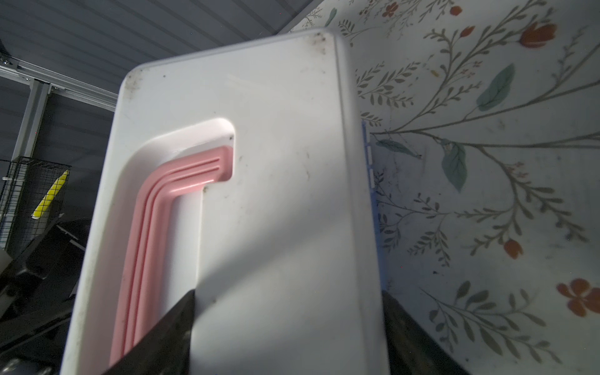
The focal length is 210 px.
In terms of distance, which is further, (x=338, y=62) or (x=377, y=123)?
(x=377, y=123)

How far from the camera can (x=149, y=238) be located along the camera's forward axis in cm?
9.9

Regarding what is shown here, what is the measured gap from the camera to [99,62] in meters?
0.548

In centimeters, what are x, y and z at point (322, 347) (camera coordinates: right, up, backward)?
(1.1, -5.3, -7.2)

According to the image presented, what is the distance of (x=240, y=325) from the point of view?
0.263ft

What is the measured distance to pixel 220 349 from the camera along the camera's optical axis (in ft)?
0.261

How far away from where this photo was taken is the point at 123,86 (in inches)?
4.41

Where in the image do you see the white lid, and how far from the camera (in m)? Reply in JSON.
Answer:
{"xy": [276, 201], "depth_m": 0.085}

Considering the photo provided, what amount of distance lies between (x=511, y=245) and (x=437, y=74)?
13.2cm

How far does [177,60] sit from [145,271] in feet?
0.322

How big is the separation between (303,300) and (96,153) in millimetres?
893

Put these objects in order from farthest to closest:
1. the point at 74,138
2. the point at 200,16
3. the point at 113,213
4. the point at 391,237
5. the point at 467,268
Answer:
the point at 74,138, the point at 200,16, the point at 391,237, the point at 467,268, the point at 113,213

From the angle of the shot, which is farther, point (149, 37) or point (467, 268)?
point (149, 37)

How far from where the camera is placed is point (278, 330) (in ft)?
0.253

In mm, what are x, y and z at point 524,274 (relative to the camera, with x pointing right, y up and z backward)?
(142, -52, -126)

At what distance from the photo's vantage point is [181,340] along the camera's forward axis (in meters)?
0.082

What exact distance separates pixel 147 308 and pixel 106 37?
612mm

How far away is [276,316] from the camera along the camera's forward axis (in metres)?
0.078
